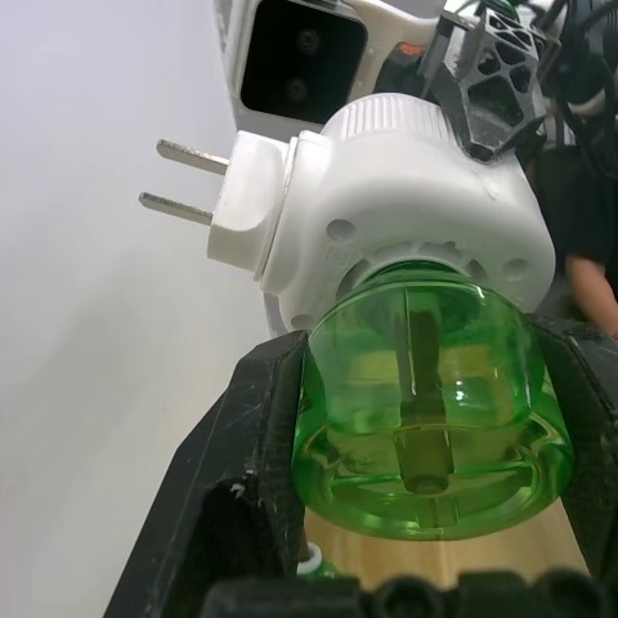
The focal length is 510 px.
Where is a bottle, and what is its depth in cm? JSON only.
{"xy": [430, 437], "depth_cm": 7.6}
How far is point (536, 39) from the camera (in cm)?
13.4
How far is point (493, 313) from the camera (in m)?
0.086
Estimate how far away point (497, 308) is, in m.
0.087
